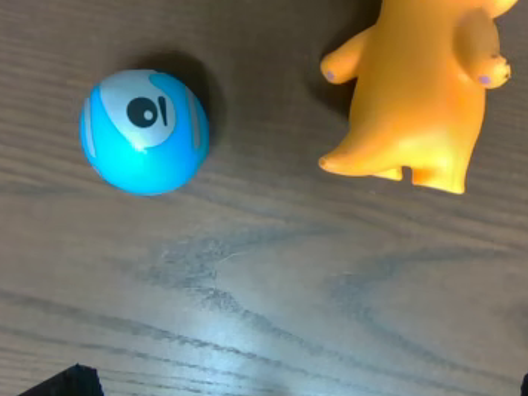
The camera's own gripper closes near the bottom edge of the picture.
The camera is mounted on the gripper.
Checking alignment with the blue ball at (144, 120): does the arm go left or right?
left
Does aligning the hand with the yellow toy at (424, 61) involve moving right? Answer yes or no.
Yes.
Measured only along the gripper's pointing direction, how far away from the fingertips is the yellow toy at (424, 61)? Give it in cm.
14.5
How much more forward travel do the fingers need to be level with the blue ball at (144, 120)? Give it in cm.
13.2
